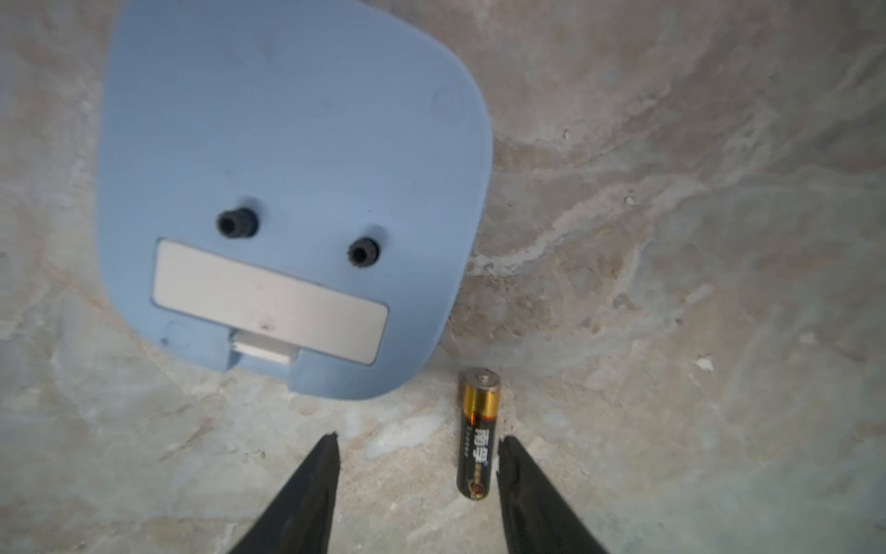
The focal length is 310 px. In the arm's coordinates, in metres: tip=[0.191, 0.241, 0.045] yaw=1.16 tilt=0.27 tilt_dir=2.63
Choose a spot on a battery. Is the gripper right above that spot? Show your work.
Battery: pixel (481, 391)
Where the gripper would land: (423, 389)
Offset right in the image ≈ 0.022 m
Offset up in the image ≈ 0.007 m
Image right, in the arm's axes = (cos(yaw), sin(yaw)) = (cos(1.16), sin(1.16)) = (0.399, 0.917)
Image up, in the arm's axes = (-sin(yaw), cos(yaw)) = (-0.917, 0.399)
Move = offset right × image right + offset up × image up = 0.022 × (0.399, 0.917) + 0.007 × (-0.917, 0.399) = (0.002, 0.023) m
New position = tip + move = (0.191, 0.241) + (0.002, 0.023) = (0.193, 0.264) m
Length of the move = √(0.002² + 0.023²) = 0.023 m
Lined up (within 0.02 m)? 0.023 ≥ 0.02, so no
